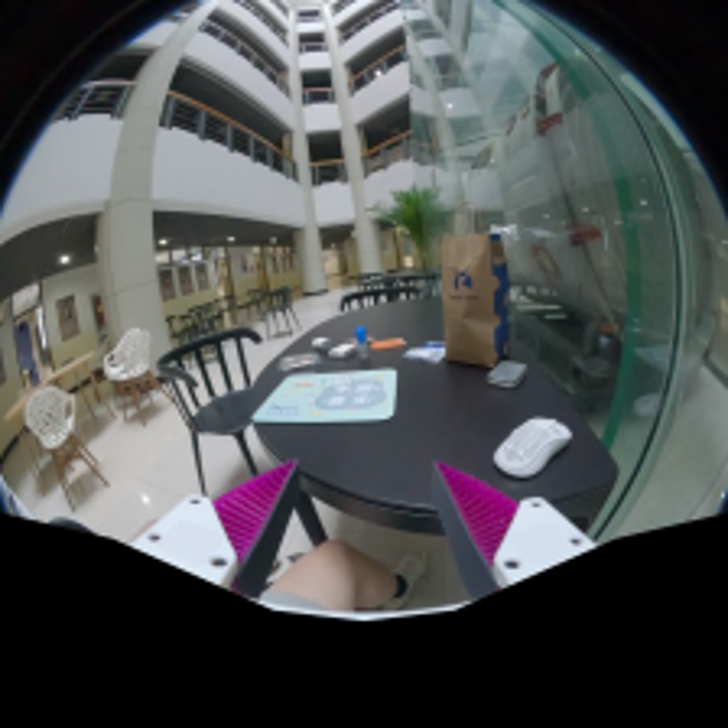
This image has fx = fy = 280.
Operator: In this picture, how far from the camera is point (524, 511)?
Robot: ~9.0 centimetres
Operator: depth from camera for the white mouse at (531, 443)
Robot: ~29.4 centimetres
Operator: camera to point (427, 303) distance pls
Robot: ~144.6 centimetres
